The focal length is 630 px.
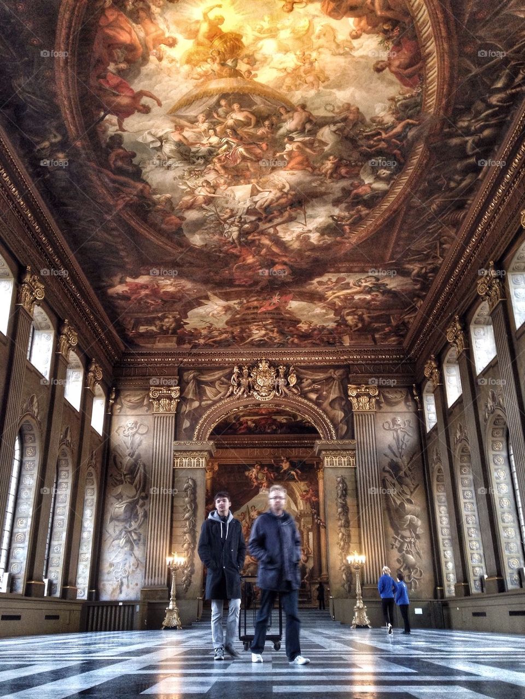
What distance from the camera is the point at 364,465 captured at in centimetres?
2097

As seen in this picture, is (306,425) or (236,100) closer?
(236,100)

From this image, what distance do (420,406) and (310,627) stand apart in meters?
8.21

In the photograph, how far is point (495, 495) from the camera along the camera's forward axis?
15.5 m

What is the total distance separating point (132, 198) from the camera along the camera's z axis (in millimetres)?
15352

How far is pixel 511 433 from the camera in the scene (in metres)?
13.9

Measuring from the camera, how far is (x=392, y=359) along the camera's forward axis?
73.9 feet

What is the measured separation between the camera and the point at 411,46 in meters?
11.8

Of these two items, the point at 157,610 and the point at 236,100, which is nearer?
the point at 236,100

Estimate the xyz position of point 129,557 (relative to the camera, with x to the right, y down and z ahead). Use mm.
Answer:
(-4284, 6713, 20219)

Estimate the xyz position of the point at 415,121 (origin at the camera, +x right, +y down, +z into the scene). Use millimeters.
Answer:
(3272, -4894, 13398)

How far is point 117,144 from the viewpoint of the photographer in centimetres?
1384

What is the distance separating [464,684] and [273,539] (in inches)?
79.7

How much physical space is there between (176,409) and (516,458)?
39.2 feet

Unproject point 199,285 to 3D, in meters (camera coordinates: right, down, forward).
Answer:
(-1.90, -1.95, 18.95)

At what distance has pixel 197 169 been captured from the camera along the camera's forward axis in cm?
1466

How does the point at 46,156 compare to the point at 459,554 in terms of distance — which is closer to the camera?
the point at 46,156

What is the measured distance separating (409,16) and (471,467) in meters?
12.0

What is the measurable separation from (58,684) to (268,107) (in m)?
11.8

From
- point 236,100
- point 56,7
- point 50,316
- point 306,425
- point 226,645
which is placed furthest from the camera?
point 306,425

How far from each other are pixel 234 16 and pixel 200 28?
0.65 m

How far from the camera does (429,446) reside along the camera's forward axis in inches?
829

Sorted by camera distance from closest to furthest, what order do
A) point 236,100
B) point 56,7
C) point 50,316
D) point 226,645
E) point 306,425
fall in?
1. point 226,645
2. point 56,7
3. point 236,100
4. point 50,316
5. point 306,425
